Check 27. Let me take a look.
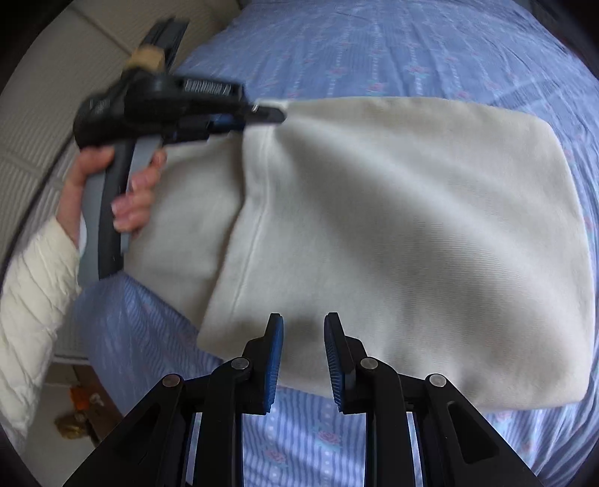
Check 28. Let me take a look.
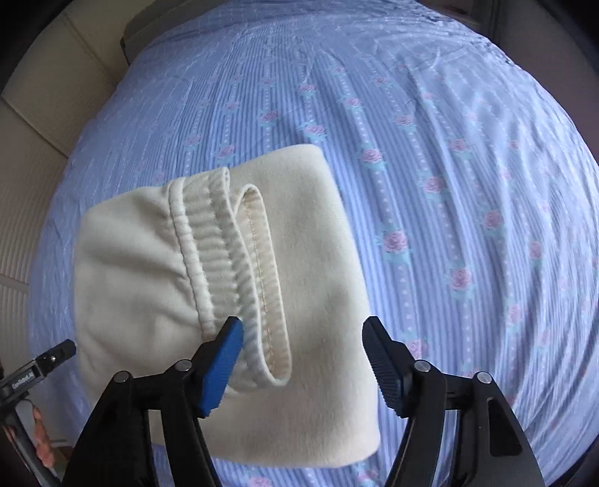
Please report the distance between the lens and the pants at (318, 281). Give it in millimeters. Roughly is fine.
around 166 mm
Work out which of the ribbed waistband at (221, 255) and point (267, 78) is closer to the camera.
the ribbed waistband at (221, 255)
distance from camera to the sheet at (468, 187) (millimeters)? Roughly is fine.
around 163 mm
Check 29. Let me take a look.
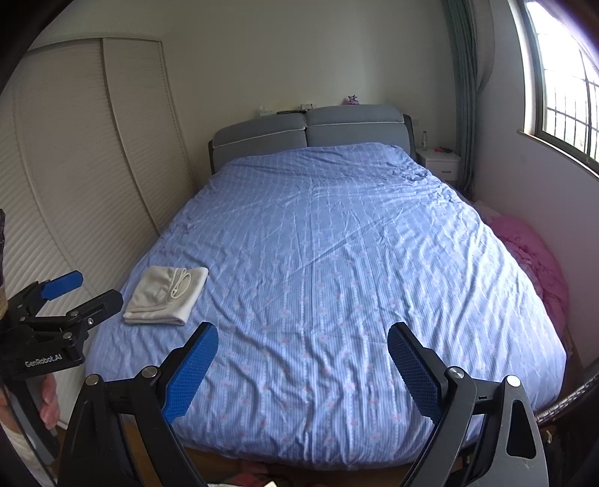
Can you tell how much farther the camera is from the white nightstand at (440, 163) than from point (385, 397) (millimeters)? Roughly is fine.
around 1410 mm
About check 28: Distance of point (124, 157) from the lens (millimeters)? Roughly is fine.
around 304 mm
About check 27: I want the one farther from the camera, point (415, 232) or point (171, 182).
point (171, 182)
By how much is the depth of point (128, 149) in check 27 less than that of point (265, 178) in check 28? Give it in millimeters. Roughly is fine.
67 mm
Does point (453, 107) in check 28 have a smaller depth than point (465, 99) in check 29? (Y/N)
Y
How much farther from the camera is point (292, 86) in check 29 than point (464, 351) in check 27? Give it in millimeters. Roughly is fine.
1632 mm
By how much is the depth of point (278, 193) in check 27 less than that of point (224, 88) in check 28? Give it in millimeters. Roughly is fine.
88 mm
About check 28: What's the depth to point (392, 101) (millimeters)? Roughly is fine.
around 213 mm
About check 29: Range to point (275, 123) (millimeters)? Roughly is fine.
around 1774 mm
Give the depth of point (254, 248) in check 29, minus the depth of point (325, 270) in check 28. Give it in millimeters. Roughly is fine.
690 mm
